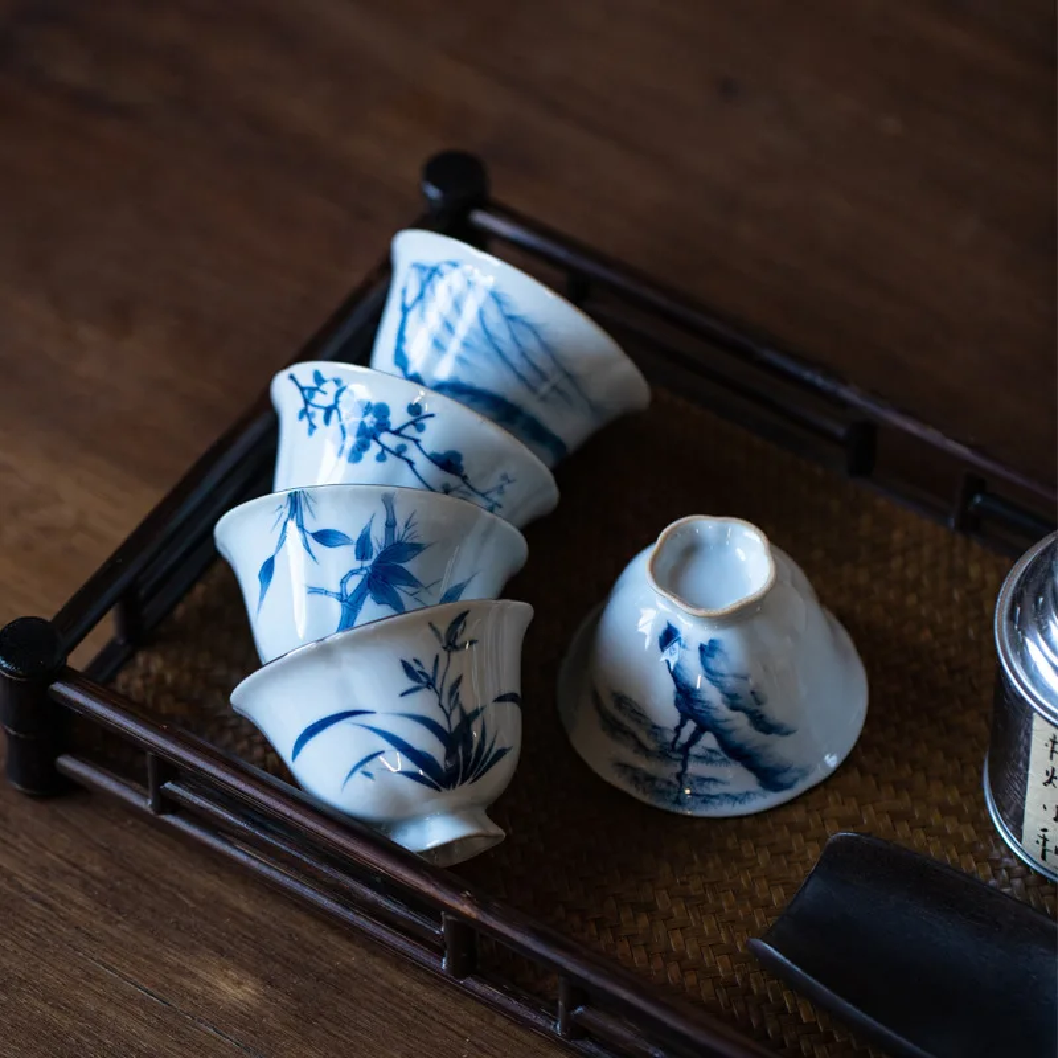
the tray corner post @ (455, 192) width (real) - 1.7 cm
approx. length of the blue and white porcelain teacup @ (360, 557) - 6.7 cm
the teacup rim @ (364, 489) measured length - 6.8 cm
